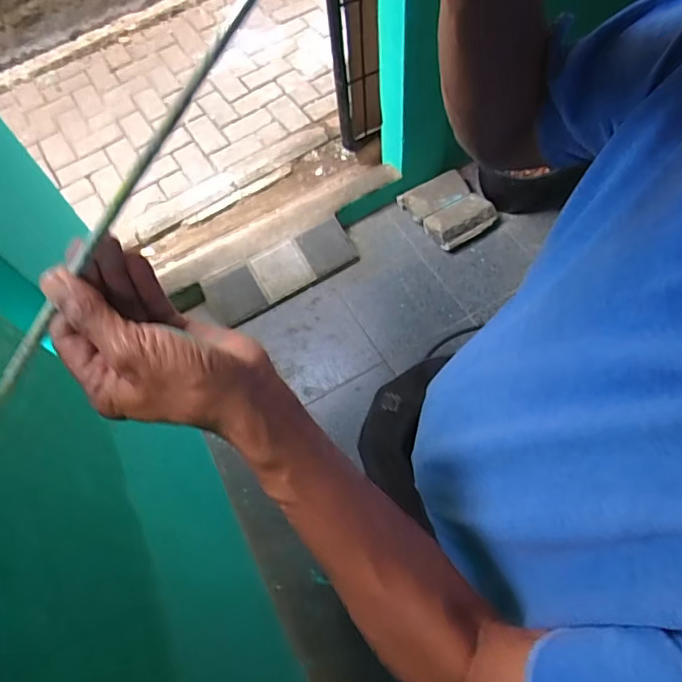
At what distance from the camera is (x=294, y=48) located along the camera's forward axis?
2.211 meters

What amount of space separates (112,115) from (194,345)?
2251 mm

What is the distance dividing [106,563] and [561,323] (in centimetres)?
58.6

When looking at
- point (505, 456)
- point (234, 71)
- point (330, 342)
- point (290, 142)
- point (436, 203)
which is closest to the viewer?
point (505, 456)

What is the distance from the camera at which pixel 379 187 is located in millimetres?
1740

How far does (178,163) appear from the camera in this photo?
199.5 cm

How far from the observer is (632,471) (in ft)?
0.714

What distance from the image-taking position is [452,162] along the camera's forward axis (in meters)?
1.802

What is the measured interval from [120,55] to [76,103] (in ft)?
1.060

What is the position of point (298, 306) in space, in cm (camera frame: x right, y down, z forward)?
(-14.2, -11.3, 166.9)

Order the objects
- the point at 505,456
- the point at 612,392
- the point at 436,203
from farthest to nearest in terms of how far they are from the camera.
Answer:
the point at 436,203 > the point at 505,456 > the point at 612,392

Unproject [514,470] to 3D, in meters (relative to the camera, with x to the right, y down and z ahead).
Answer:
(0.103, 0.077, 0.300)

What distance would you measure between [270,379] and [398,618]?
0.494 ft

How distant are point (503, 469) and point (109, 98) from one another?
8.165 feet

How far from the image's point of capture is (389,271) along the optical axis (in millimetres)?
1678

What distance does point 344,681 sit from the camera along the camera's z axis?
121.2cm

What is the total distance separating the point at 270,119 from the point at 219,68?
0.469m

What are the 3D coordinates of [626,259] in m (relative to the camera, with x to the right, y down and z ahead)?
(0.156, -0.045, 0.276)

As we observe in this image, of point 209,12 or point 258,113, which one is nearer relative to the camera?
point 258,113

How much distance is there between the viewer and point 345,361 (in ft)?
5.118

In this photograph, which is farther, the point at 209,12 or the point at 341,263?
the point at 209,12

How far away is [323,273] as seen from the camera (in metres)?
1.704
